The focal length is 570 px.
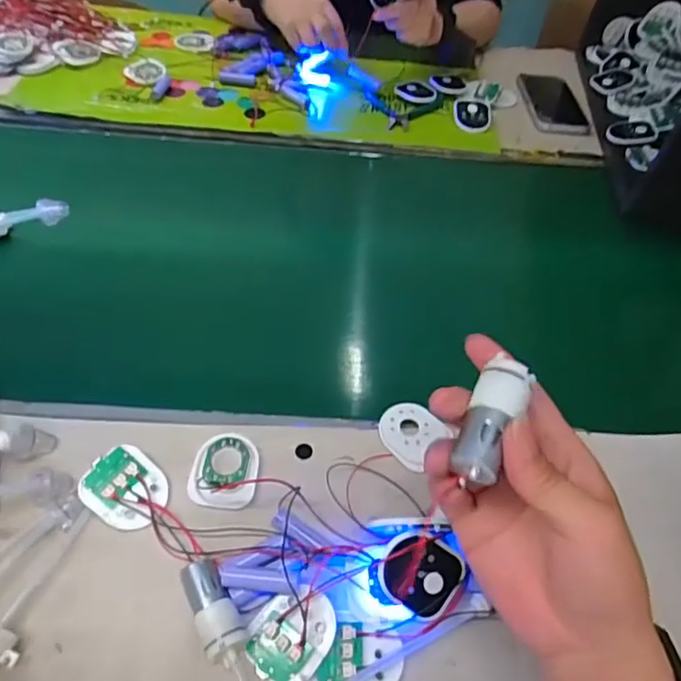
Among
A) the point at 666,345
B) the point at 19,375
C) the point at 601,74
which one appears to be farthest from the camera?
the point at 601,74

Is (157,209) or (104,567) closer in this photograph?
(104,567)

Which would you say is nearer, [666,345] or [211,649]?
[211,649]

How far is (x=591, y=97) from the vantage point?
866 mm

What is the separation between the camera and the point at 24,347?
62.6cm

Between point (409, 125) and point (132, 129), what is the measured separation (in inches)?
14.40

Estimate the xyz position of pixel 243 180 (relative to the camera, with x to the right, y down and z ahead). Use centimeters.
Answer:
(-12.4, -20.5, 73.0)

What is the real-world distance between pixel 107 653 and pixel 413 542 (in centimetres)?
20.5

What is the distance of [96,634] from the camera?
14.33 inches

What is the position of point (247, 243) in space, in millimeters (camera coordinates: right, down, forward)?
(-119, -125, 731)

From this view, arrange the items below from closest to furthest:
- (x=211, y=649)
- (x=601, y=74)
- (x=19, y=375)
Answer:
1. (x=211, y=649)
2. (x=19, y=375)
3. (x=601, y=74)

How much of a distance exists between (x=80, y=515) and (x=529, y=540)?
0.300m

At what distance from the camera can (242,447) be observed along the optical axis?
43.8 centimetres

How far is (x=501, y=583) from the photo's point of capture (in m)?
0.293

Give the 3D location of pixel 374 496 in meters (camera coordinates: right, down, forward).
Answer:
(0.025, 0.113, 0.412)

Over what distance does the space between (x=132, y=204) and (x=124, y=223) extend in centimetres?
2.9

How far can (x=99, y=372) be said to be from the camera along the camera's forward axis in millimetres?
670

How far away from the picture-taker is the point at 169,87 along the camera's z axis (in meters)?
0.788

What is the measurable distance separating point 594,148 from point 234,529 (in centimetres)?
70.1

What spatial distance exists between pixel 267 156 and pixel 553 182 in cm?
40.9

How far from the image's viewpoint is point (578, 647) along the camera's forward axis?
26.6cm

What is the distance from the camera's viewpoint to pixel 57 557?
1.267 feet

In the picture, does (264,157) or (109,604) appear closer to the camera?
(109,604)
